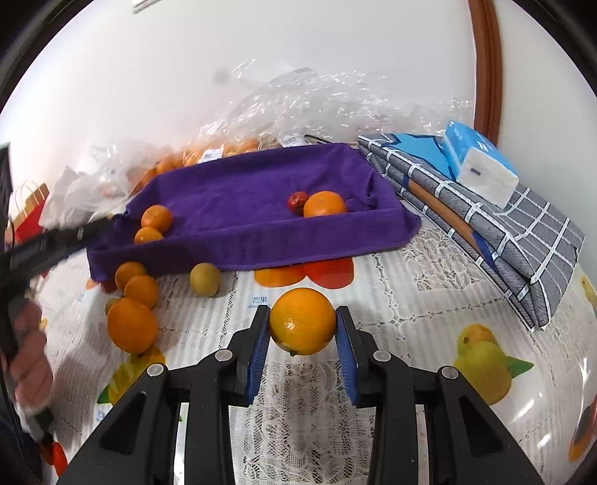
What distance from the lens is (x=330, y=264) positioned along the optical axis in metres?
0.192

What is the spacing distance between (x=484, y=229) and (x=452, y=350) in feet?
0.351

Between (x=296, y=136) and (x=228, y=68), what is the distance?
0.243 m

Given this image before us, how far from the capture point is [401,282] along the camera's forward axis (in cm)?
16.9

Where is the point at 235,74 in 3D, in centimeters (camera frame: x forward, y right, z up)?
(36.5, -14.5, 38.4)

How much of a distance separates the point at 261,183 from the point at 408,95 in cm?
40.5

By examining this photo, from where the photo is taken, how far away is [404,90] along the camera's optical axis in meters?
0.384

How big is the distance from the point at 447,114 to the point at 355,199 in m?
0.414

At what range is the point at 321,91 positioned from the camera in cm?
37.7

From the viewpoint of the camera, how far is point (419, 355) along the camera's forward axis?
0.124m

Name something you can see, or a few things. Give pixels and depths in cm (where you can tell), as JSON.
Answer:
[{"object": "red paper bag", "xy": [30, 209]}, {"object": "yellowish fruit", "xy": [204, 279], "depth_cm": 16.5}, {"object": "small red fruit", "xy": [297, 202], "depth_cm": 22.9}, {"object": "tablecloth", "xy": [410, 299], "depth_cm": 15.8}, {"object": "blue tissue pack", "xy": [478, 164], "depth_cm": 20.2}, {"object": "folded grey checked cloth", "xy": [485, 231], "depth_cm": 15.1}]

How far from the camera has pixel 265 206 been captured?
0.259m

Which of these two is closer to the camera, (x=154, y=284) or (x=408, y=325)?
(x=408, y=325)

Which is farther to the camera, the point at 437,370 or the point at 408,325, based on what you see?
the point at 408,325

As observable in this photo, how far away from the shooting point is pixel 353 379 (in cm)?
6.9

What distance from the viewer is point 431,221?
220 millimetres

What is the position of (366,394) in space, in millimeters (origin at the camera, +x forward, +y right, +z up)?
(61, 20, -45)

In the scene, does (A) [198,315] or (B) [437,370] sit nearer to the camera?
(B) [437,370]
